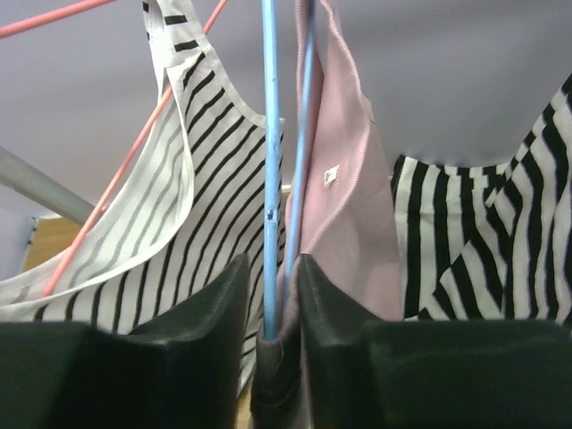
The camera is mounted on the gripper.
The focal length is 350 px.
Prompt: Range to the spot at pixel x=138, y=253? Tell me briefly.
Response: 26.1cm, roughly.

Prompt: What's the z-distance of the spot at pixel x=153, y=191 from the camera? Tell me briefly.
Response: I'd say 29.0cm.

Prompt: the depth at the spot at pixel x=221, y=280? Tell me briefly.
Response: I'd estimate 11.2cm.

Prompt: what is distance of the spot at pixel x=204, y=368 to the camera
Tell me briefly.
Response: The depth is 6.9cm.

